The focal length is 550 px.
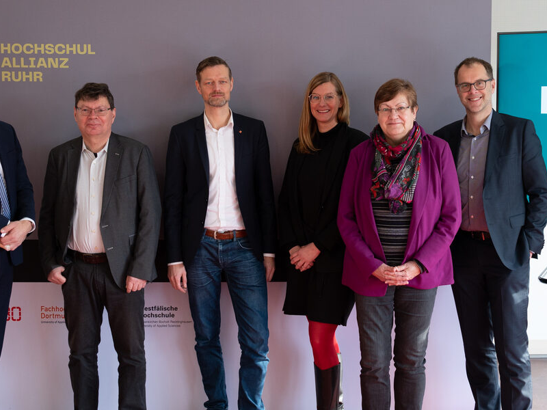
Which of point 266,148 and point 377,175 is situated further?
point 266,148

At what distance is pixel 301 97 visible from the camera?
331 centimetres

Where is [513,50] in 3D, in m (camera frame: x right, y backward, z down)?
(1.37, -3.08, -0.89)

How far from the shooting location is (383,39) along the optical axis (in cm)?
328

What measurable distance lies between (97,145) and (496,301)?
7.27 ft

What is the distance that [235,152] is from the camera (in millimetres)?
2991

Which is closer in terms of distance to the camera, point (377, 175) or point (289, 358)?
point (377, 175)

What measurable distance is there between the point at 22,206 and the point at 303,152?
1.50 m

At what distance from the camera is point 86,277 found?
9.35 feet

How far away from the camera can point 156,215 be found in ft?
9.49

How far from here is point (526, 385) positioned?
273 cm

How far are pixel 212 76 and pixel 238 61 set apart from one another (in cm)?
44

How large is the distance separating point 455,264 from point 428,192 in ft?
1.93

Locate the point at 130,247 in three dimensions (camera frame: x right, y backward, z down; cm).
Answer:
(-74, -286, 22)

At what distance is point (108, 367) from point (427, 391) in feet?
6.54

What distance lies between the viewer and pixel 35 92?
3360 millimetres

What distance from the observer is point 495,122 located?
2.76 meters

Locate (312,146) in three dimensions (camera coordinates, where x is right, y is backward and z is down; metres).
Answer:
(0.21, -2.89, -0.31)

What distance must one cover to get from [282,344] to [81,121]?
1.76m

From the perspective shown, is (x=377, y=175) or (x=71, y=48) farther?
(x=71, y=48)

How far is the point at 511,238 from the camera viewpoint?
8.84 ft
